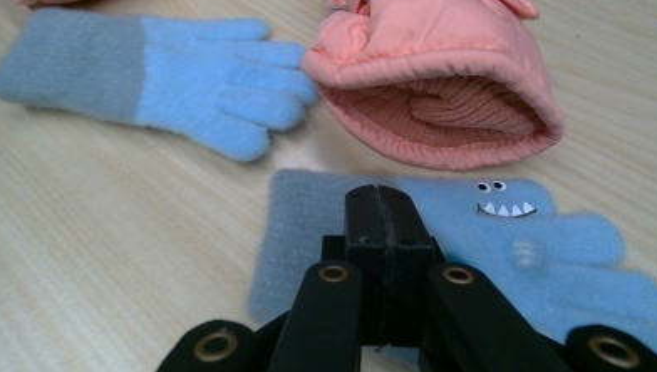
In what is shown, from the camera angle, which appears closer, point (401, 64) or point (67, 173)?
point (401, 64)

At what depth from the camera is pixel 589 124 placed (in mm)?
163

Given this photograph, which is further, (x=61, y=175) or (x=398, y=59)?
(x=61, y=175)

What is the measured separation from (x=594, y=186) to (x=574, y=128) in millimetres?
30

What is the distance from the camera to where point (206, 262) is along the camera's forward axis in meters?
0.13

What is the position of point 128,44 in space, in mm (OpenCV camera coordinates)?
(-91, -64, 167)

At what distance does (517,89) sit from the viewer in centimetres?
11.1

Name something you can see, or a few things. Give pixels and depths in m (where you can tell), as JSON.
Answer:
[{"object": "plain blue glove", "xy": [151, 71], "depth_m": 0.160}, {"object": "pink glove", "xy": [439, 79]}]

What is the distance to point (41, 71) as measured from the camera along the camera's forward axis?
152 mm

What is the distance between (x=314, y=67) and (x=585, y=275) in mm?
121

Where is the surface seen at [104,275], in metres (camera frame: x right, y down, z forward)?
(-0.078, 0.031, 0.129)

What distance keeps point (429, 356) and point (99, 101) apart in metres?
0.16

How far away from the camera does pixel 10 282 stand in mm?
127

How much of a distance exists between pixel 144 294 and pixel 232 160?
0.195ft

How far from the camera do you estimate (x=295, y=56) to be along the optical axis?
0.17 meters

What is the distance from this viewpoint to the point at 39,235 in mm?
136

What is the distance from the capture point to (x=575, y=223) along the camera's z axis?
13.2 cm

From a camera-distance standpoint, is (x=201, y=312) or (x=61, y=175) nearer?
(x=201, y=312)
